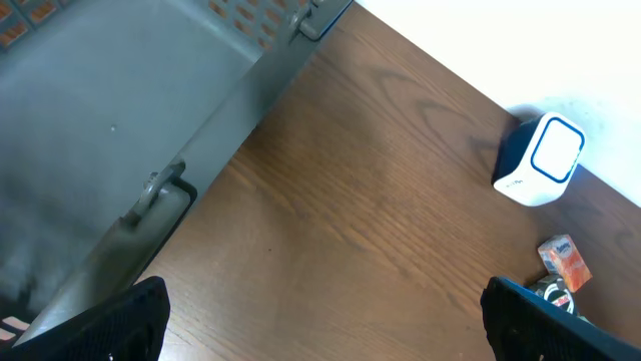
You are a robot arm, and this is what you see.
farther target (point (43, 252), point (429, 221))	point (429, 221)
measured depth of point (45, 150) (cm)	33.9
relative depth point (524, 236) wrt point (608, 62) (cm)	8.3
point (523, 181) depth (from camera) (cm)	49.6
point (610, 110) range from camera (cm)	50.3
